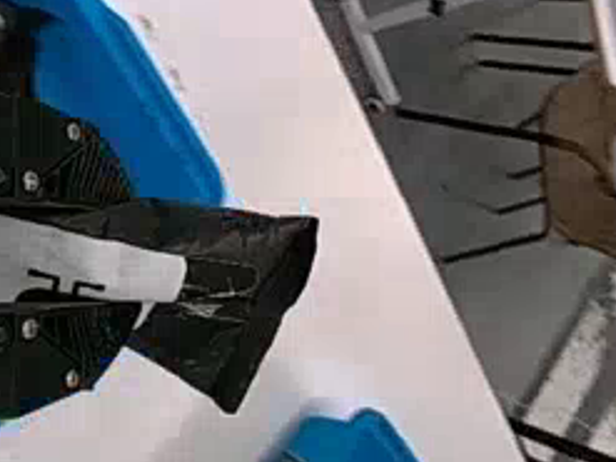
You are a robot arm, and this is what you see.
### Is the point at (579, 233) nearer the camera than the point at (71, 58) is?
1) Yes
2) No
2

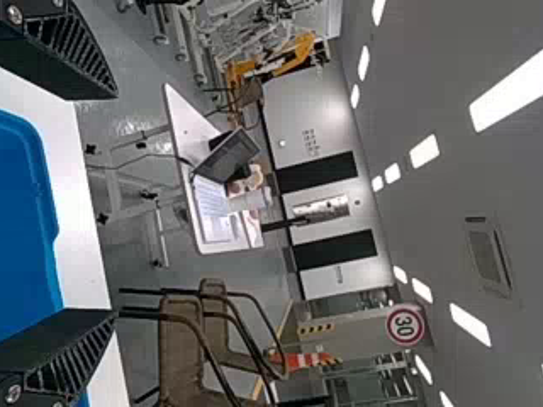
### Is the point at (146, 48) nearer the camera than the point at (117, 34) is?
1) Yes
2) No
2

